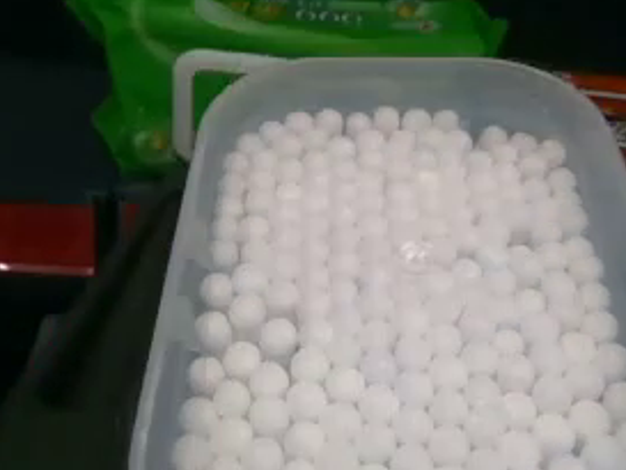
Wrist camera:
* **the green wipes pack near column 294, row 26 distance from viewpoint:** 37.0 cm.
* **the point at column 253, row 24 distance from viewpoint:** 36.8 cm.
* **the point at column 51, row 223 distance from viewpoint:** 41.7 cm.
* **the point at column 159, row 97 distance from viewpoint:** 38.9 cm.
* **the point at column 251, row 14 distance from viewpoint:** 37.5 cm.
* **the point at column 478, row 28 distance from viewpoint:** 39.4 cm.
